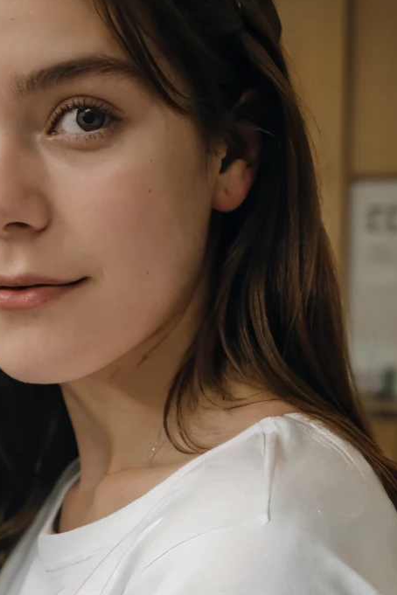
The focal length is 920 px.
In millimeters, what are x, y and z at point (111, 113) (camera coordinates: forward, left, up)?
(665, 63, 132)

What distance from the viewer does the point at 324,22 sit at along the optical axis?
4.54 meters

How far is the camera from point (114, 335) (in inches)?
27.3

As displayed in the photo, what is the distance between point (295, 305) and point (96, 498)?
0.26 meters

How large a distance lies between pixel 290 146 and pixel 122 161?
0.19m

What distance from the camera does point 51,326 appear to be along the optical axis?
26.8 inches

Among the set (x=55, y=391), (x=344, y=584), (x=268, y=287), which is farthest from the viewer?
(x=55, y=391)

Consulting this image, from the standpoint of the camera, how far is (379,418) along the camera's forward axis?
456cm

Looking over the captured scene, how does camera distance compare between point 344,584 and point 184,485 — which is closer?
point 344,584

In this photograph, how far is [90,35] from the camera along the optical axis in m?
0.65

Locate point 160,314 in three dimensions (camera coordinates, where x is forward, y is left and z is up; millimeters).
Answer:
(715, 30, -14)

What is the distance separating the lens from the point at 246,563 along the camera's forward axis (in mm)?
513

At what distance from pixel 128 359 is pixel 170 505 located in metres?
0.21

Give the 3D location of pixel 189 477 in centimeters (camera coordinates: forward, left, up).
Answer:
(63, 1, -12)

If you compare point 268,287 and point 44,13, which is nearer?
point 44,13

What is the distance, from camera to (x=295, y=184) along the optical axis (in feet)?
2.63

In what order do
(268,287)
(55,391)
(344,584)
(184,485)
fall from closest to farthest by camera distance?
1. (344,584)
2. (184,485)
3. (268,287)
4. (55,391)

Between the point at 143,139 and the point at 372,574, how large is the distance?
336mm

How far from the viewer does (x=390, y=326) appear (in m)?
4.84

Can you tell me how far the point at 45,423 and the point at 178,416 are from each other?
41 cm

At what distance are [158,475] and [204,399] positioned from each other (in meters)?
0.07

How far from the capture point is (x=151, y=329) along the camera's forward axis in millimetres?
719

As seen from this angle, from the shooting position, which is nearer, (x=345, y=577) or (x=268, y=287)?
(x=345, y=577)
